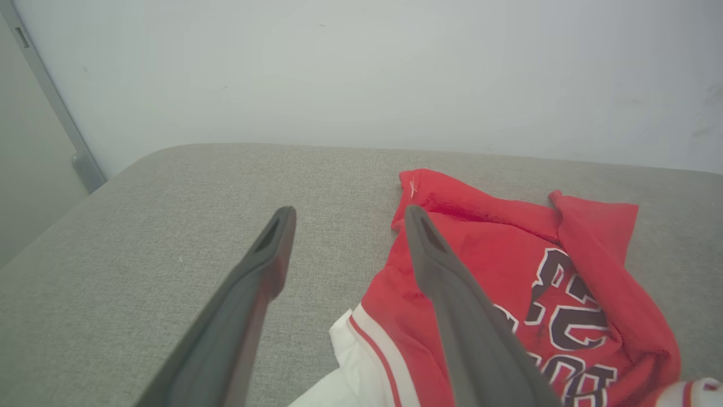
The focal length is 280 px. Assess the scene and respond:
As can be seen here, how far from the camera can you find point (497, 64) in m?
0.521

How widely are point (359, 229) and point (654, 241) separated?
1.054ft

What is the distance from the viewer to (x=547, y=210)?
285 millimetres

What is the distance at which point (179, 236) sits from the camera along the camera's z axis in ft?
0.910

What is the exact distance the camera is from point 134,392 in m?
0.172

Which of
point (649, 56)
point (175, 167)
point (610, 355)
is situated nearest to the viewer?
point (610, 355)

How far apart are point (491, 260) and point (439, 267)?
181 millimetres

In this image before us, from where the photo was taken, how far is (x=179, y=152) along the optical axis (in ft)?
1.471

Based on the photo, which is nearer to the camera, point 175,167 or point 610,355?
point 610,355

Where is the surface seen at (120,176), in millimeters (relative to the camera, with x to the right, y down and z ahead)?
(-348, -27, 393)

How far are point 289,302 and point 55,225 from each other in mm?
312

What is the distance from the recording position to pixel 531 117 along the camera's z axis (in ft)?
1.890

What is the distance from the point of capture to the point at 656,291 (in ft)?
0.764

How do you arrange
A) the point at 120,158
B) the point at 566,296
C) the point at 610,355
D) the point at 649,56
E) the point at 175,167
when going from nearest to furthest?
the point at 610,355
the point at 566,296
the point at 175,167
the point at 649,56
the point at 120,158

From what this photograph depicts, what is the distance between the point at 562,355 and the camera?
178 millimetres

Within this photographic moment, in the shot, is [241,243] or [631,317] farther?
[241,243]

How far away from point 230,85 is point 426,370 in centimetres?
60.6

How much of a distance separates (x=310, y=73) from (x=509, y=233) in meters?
0.468

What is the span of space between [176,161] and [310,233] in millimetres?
278

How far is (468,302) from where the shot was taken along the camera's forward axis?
0.066 meters

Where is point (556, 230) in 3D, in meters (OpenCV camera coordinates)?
(0.188, 0.034, 0.260)

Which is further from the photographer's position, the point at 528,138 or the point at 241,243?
the point at 528,138

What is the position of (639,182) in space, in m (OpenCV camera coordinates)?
(0.413, -0.018, 0.389)
